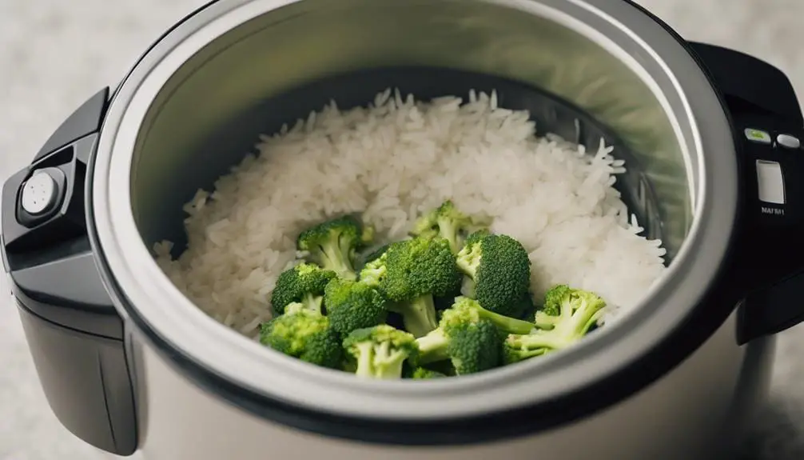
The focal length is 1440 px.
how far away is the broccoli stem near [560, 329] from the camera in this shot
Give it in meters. The broccoli stem near [560, 329] sits about 0.627 meters away.
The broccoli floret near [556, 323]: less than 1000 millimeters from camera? Yes
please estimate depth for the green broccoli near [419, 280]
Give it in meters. I'd say 0.646 meters.
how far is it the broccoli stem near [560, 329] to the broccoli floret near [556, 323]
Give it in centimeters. Roughly 0.7 centimeters.
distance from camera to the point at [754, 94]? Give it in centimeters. 64.2 centimeters or so.
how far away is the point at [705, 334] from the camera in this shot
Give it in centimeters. It's 55.5 centimeters away.
